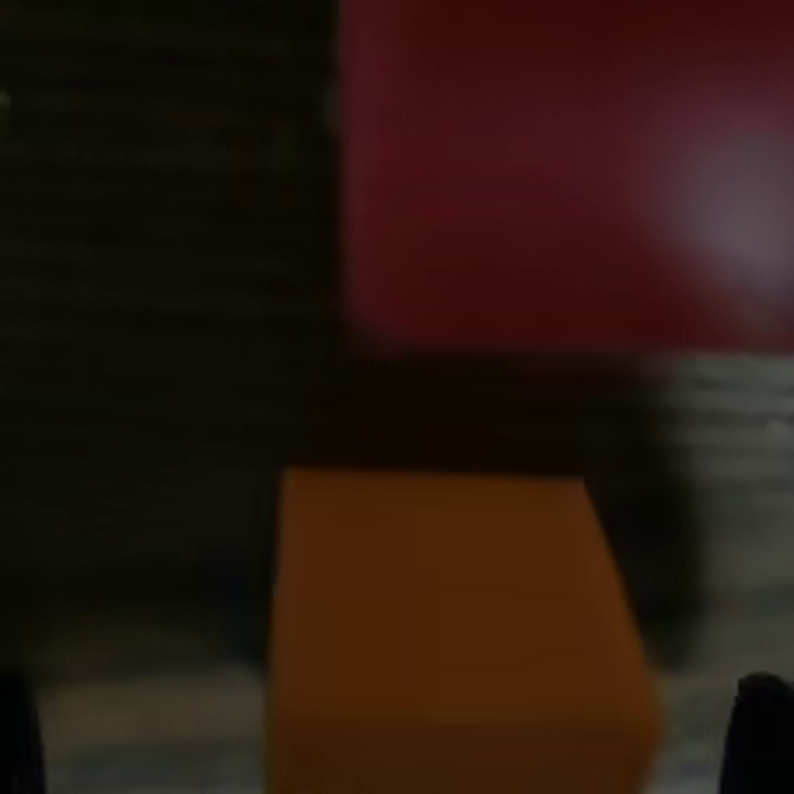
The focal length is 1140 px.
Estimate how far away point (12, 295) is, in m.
0.084
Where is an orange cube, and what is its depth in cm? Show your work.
Position in the image: (459, 673)
Edges: (271, 707), (659, 723)
Size in pixels = √((659 − 271)² + (723 − 707)²) = 388 px
Actual size ≈ 2.4 cm
Depth = focal length × actual size / size in pixels = 1140 × 2.4 / 388 = 7.1 cm
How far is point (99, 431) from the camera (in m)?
0.090
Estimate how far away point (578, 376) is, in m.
0.090
